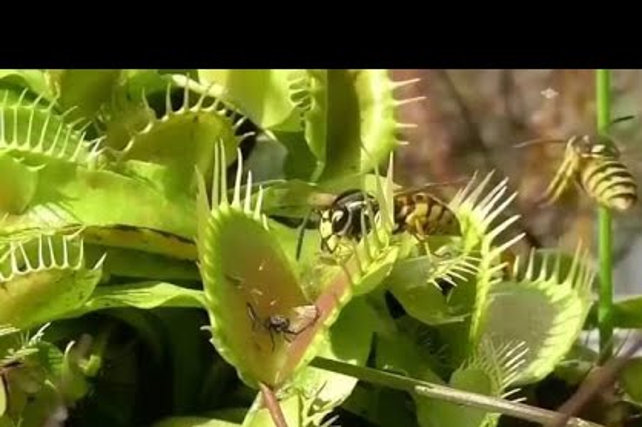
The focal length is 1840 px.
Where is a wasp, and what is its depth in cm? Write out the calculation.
Pixel: (366, 206)
Endpoints: (303, 225), (452, 211)
Size in the image = sqrt((452 - 303)^2 + (225 - 211)^2) = 150 px
True size ≈ 1.6 cm
Distance = focal length * true size / size in the image = 1840 * 1.6 / 150 = 19.6 cm
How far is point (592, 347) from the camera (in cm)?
21.3
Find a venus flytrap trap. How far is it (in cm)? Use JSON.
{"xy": [254, 307], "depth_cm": 17.8}
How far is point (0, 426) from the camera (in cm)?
18.4
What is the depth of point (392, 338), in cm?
19.7
